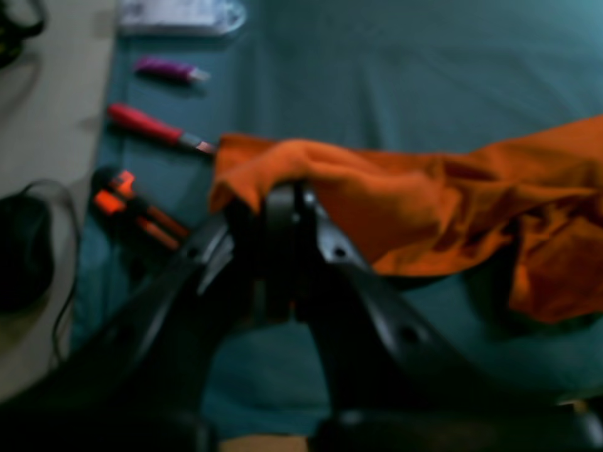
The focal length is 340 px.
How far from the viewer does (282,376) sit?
0.927 ft

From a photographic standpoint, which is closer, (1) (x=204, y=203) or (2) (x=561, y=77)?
(1) (x=204, y=203)

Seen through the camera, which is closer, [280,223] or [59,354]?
[280,223]

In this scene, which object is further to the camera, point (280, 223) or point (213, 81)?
point (213, 81)

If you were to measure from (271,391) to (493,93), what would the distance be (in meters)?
0.421

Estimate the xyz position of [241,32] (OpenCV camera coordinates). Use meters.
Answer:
(-0.076, -0.243, 0.424)

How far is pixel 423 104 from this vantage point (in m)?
0.413

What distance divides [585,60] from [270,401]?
22.47 inches

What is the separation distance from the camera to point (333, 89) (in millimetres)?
406

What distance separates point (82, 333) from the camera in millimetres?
264

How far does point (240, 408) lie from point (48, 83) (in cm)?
40.2

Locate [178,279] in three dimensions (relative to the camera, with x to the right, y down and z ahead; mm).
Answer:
(-28, 12, 74)

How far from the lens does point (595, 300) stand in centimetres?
26.9

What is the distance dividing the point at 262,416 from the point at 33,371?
7.57 inches

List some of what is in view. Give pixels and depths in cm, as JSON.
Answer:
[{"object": "purple marker", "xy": [168, 68], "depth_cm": 37.5}, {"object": "black mouse", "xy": [9, 247], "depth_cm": 25.9}]

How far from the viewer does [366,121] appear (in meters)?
0.395

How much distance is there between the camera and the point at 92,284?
28.1 cm

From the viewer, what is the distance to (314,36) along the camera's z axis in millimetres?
435
